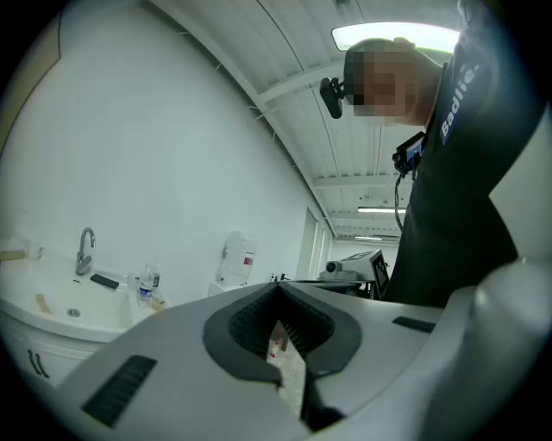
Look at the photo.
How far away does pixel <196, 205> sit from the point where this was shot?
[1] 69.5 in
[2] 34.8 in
2
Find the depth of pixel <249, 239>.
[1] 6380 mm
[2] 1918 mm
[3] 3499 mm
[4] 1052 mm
4
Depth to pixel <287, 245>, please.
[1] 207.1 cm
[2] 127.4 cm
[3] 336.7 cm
1
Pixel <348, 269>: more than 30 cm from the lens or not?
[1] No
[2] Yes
1
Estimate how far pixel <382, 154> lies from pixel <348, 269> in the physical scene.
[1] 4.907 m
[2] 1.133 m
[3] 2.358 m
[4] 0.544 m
3
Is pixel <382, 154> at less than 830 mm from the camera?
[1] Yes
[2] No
2
